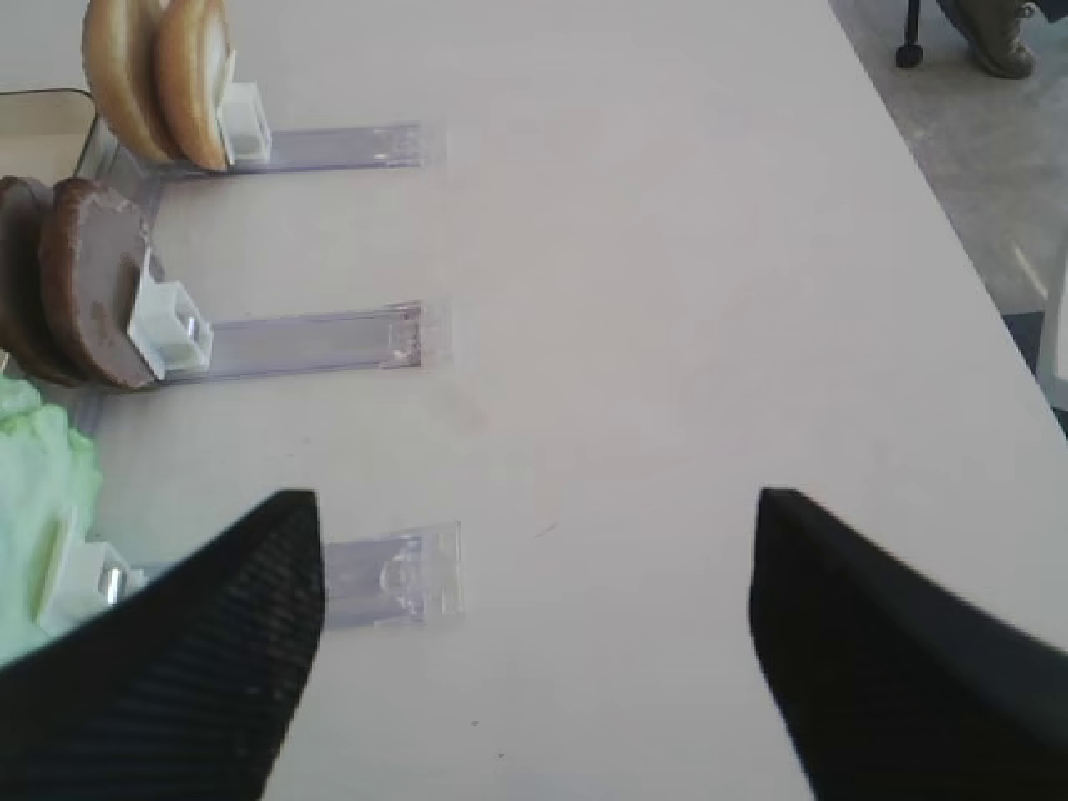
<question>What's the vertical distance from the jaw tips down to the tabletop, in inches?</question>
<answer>8.0</answer>
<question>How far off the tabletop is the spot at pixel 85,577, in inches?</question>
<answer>1.6</answer>
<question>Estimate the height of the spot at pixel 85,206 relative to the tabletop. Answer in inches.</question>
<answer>3.6</answer>
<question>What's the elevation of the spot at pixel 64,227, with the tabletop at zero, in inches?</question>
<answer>3.7</answer>
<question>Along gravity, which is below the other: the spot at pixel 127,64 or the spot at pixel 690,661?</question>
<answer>spot at pixel 690,661</answer>
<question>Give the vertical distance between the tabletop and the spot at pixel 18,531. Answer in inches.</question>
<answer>2.8</answer>
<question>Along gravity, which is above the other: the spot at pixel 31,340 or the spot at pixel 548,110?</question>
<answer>spot at pixel 31,340</answer>
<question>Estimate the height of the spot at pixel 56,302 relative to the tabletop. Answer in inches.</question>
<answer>3.2</answer>
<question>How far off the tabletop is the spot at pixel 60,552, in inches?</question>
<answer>1.9</answer>
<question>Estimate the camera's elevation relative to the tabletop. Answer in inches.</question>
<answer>12.5</answer>
